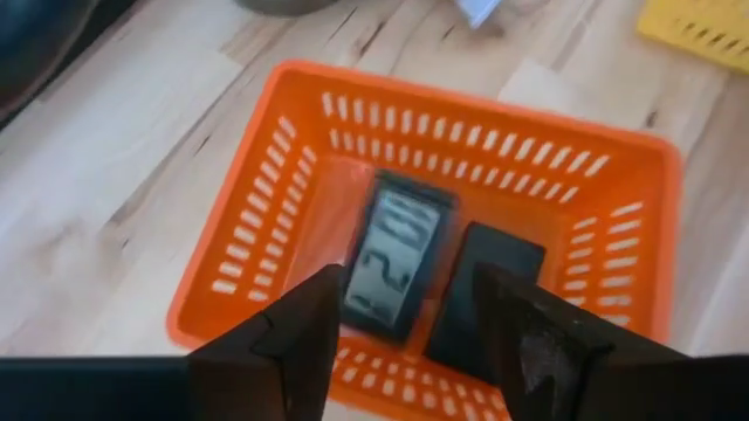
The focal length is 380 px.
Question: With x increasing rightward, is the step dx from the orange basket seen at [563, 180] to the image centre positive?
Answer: no

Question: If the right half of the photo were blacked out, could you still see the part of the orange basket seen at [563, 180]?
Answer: no

